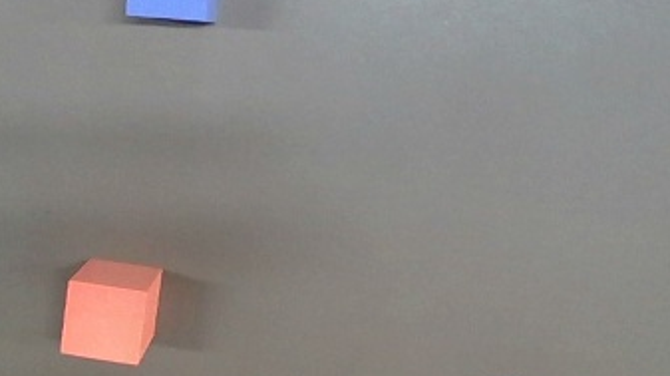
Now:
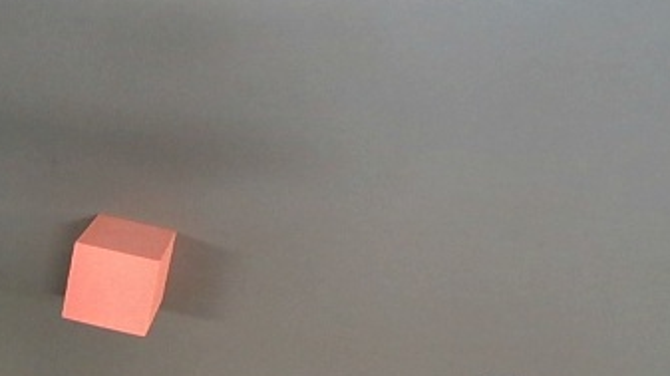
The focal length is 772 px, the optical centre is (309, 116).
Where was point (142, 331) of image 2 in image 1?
[135, 360]
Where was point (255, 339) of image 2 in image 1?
[242, 366]
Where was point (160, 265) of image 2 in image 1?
[149, 297]
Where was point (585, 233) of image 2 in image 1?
[536, 240]
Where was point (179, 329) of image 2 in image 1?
[172, 359]
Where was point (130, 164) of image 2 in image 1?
[116, 209]
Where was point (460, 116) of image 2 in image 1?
[409, 140]
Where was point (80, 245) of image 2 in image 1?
[73, 284]
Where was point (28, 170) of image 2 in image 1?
[24, 222]
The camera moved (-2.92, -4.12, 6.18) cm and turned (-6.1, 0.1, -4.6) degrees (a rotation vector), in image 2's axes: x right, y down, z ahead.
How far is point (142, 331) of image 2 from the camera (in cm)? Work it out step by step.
In image 1: (135, 360)
Lens distortion: small
With the camera's turn undone = (135, 360) rotated by (6.1, -0.1, 4.6) degrees = (123, 258)
Parallax in y = 258 - 331 = -73 px
Pixels from centre = 258 - 116 = 142 px
Depth = (focal length × move down - pixels from centre × move ahead) / parallax = (772 × (-4.12) - 142 × 6.18) / (-73) = (-3180.64 - 877.56) / (-73) = -4058.2 / (-73) = 55.6 cm
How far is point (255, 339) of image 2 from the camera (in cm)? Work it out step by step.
In image 1: (242, 366)
Lens distortion: small
With the camera's turn undone = (242, 366) rotated by (6.1, -0.1, 4.6) degrees = (226, 272)
Parallax in y = 272 - 339 = -67 px
Pixels from centre = 272 - 116 = 156 px
Depth = (focal length × move down - pixels from centre × move ahead) / parallax = (772 × (-4.12) - 156 × 6.18) / (-67) = (-3180.64 - 964.08) / (-67) = -4144.72 / (-67) = 61.9 cm
